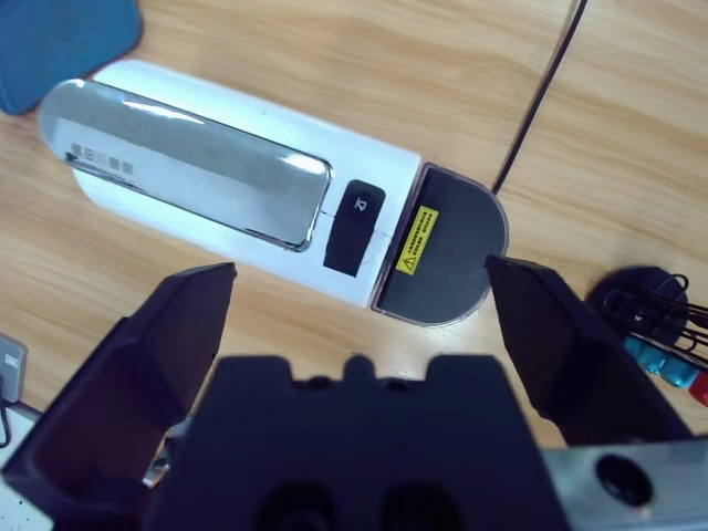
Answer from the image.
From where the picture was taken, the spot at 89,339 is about 0.45 m away.
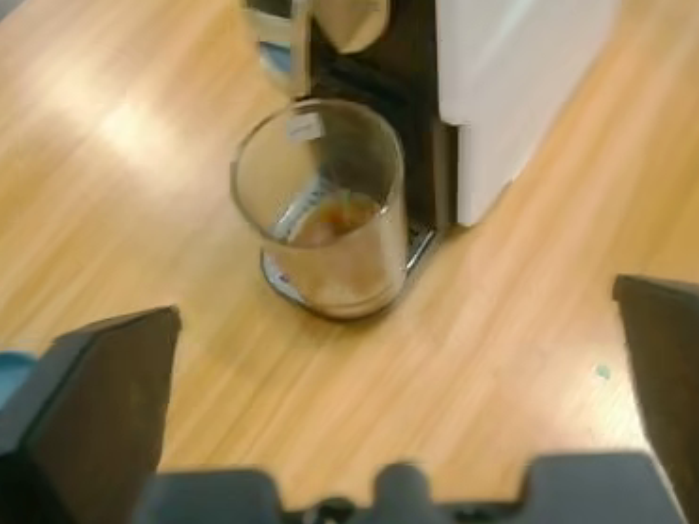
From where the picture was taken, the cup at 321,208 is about 0.33 m away.
